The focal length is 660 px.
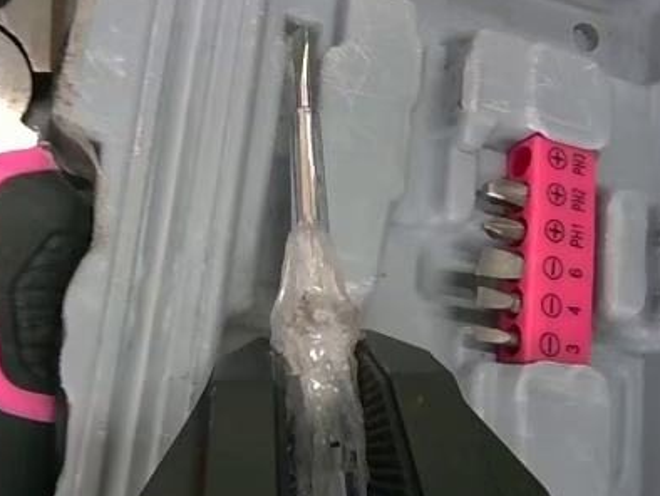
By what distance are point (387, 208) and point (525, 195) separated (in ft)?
0.102

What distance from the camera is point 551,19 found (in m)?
0.157

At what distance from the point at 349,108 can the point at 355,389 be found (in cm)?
5.3

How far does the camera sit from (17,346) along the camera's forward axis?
0.097m

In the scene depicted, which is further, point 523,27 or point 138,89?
point 523,27

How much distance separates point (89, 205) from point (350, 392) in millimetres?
52

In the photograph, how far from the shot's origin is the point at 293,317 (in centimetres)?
9.9

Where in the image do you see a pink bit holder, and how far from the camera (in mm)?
[550, 252], 132 mm

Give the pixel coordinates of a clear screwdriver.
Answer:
(310, 386)

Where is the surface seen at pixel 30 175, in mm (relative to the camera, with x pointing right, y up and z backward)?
(-47, 11, -101)

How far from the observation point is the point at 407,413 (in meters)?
0.075

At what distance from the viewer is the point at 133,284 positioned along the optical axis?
104 mm

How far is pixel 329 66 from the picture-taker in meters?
0.123

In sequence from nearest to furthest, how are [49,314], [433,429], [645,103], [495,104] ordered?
[433,429], [49,314], [495,104], [645,103]

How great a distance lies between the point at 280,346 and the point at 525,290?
0.056 m

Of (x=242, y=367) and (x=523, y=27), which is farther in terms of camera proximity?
(x=523, y=27)

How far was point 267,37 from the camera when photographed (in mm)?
122

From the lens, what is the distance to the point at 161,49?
0.113 m

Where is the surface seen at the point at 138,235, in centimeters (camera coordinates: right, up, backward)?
(-3.1, 0.2, -10.6)
